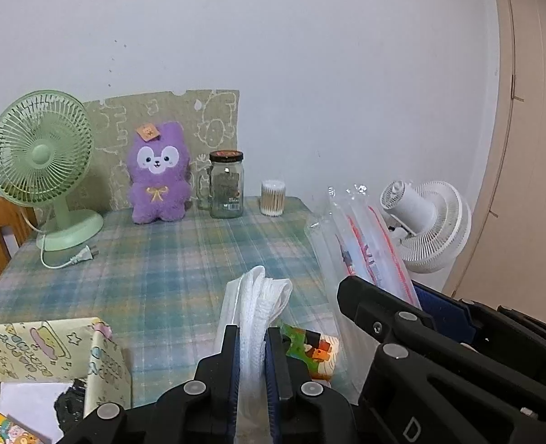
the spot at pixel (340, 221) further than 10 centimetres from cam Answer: Yes.
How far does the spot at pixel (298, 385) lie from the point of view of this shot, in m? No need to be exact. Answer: It's 0.07 metres away.
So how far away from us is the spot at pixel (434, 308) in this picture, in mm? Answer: The camera is 108 millimetres from the spot at pixel (434, 308).
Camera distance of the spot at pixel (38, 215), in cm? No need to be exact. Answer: Approximately 54 centimetres.
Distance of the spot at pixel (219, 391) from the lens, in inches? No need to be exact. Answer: Looks like 3 inches.
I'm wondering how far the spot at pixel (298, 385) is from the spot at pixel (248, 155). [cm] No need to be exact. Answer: Close to 66 centimetres.
